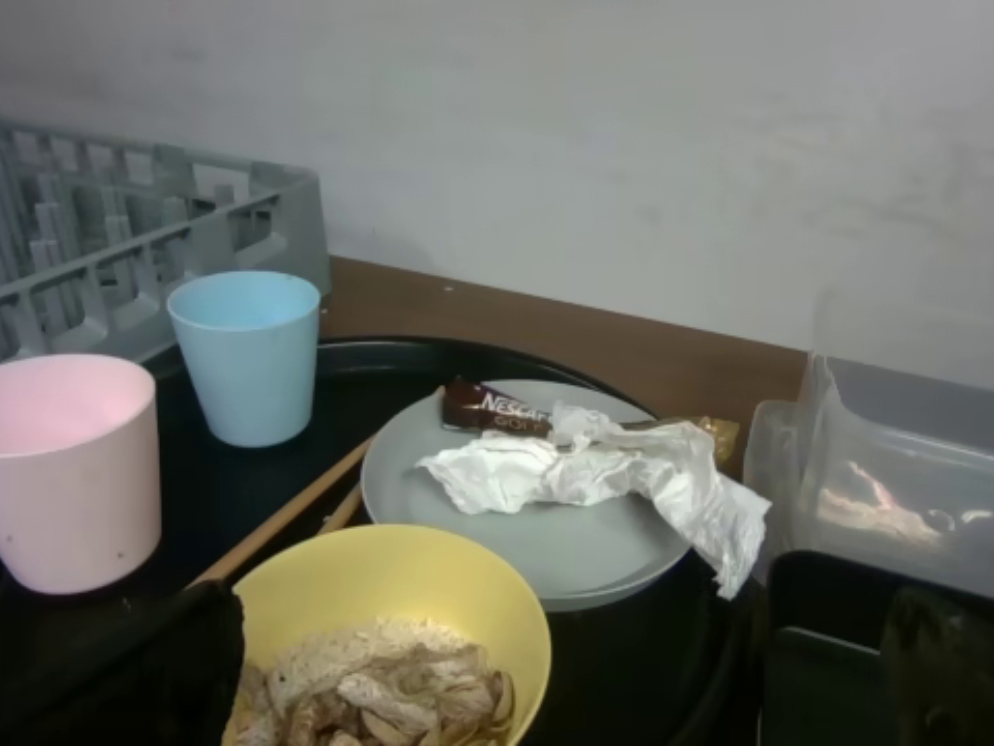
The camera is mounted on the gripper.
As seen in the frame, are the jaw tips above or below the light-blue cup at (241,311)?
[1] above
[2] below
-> [2] below
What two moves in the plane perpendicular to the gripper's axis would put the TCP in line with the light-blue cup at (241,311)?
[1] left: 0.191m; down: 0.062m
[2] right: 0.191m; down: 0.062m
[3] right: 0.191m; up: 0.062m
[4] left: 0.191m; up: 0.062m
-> [1] left: 0.191m; down: 0.062m
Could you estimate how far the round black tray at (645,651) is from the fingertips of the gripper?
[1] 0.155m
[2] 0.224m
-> [2] 0.224m
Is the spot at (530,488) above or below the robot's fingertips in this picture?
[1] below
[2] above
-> [2] above
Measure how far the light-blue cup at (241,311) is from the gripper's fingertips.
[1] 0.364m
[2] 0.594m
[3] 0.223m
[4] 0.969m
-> [1] 0.364m
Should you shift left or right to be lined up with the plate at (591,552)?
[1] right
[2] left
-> [1] right
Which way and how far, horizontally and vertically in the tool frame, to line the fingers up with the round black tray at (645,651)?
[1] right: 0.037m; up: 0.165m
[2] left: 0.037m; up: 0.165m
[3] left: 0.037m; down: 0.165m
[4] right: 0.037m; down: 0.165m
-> [4] right: 0.037m; down: 0.165m
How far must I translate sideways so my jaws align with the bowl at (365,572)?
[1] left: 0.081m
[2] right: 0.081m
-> [1] left: 0.081m
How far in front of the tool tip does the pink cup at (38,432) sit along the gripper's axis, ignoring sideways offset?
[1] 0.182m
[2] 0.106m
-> [1] 0.182m
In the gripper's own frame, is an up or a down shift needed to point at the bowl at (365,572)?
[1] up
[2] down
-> [2] down
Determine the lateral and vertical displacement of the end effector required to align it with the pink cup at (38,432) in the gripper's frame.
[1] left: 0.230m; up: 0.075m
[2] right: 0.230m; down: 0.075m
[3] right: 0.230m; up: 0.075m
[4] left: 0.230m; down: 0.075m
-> [4] left: 0.230m; down: 0.075m
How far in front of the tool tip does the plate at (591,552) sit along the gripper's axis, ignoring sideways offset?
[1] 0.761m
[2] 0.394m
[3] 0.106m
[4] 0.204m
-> [4] 0.204m
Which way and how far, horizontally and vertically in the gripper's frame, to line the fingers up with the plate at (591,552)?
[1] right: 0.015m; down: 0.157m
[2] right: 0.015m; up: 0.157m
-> [1] right: 0.015m; down: 0.157m
